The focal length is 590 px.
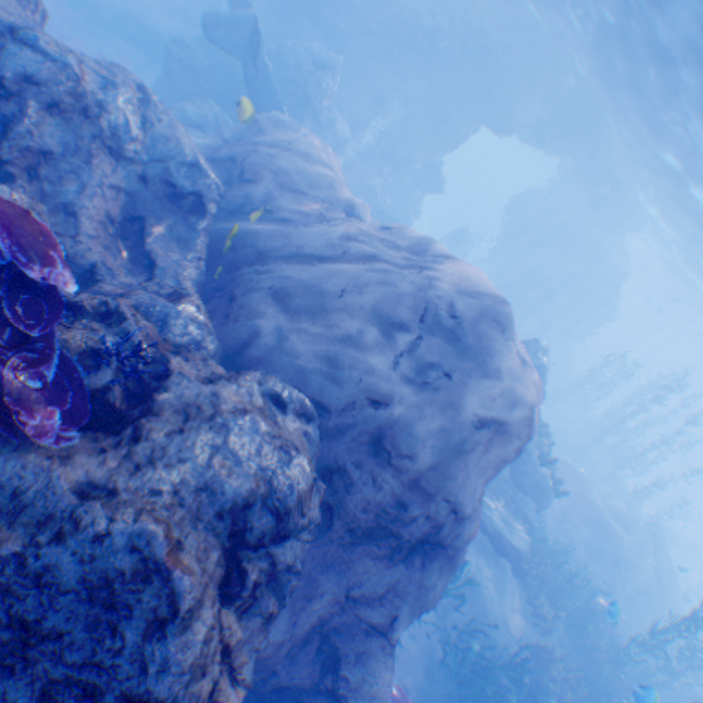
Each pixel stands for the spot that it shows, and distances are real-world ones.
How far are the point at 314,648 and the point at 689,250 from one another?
3488 centimetres

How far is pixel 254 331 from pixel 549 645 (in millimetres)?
12745

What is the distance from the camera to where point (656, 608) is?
2836 centimetres

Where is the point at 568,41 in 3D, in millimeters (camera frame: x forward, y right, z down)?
(24237, 9371, -13477)

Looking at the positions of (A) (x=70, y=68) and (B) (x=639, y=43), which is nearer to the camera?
(A) (x=70, y=68)

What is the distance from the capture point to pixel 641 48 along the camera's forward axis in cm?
1792

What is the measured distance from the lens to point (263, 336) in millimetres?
7432

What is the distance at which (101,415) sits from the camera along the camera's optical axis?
197 inches

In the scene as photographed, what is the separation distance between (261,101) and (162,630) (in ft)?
58.4

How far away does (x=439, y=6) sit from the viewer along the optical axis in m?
25.1

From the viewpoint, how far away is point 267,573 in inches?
201

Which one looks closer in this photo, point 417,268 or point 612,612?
point 417,268

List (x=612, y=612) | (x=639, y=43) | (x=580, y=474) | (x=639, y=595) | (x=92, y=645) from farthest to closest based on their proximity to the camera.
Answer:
(x=639, y=595) → (x=580, y=474) → (x=639, y=43) → (x=612, y=612) → (x=92, y=645)

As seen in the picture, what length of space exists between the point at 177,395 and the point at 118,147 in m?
4.16

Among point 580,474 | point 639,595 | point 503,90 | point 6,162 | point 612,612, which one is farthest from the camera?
point 503,90

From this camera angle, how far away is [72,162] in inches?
278

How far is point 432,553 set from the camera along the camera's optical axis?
24.9ft

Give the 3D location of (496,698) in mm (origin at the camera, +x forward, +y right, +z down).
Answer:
(13061, 3025, 7139)

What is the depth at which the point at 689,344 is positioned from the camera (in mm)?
76585

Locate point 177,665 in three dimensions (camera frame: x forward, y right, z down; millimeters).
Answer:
(3949, -1111, 1970)

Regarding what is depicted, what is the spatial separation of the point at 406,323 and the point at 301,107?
17342mm

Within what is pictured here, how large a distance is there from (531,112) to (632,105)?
653cm
